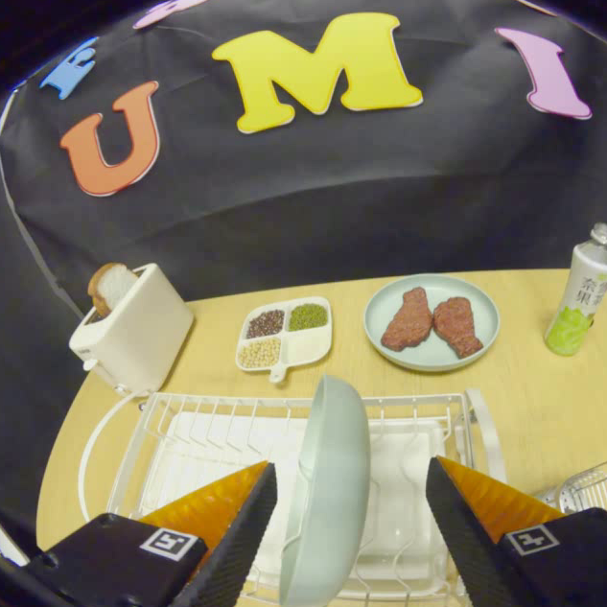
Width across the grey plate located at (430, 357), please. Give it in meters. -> 0.210
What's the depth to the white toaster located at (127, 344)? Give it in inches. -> 14.5
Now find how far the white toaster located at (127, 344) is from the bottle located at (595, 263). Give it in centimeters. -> 62.7
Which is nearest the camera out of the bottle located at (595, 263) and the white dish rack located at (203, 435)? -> bottle
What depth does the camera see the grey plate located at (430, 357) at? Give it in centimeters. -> 42.5
